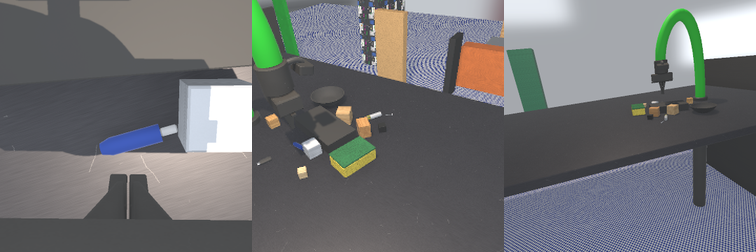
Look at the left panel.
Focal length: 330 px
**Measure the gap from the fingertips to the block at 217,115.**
Approx. 0.065 meters

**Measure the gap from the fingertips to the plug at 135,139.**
Approx. 0.062 meters

